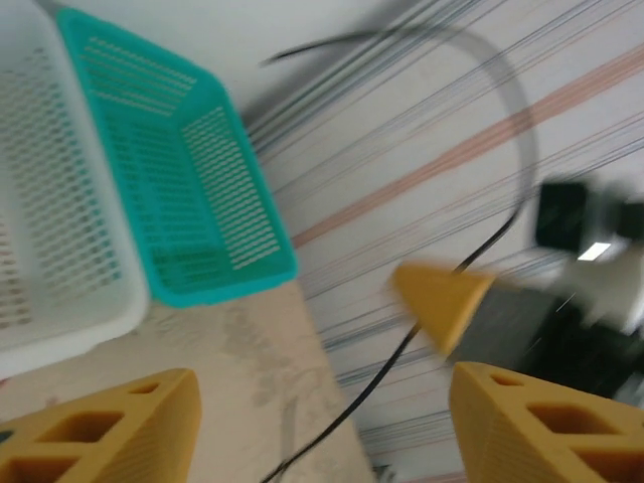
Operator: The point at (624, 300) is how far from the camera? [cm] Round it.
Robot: From the lens, the point at (624, 300) is about 18 cm away.
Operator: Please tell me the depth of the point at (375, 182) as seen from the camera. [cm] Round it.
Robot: The depth of the point at (375, 182) is 76 cm.
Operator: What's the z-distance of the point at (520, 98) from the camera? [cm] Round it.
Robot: The distance from the camera to the point at (520, 98) is 64 cm.
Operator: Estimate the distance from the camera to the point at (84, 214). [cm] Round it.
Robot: The z-distance from the camera to the point at (84, 214) is 36 cm.
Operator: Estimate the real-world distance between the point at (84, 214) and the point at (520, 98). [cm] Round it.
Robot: The 3D distance between the point at (84, 214) and the point at (520, 98) comes to 65 cm.
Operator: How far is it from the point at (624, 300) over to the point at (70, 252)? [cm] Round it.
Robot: In the real scene, the point at (624, 300) and the point at (70, 252) are separated by 41 cm, point to point.
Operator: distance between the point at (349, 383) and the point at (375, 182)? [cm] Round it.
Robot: The straight-line distance between the point at (349, 383) and the point at (375, 182) is 40 cm.
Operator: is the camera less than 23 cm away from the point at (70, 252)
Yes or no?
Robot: no
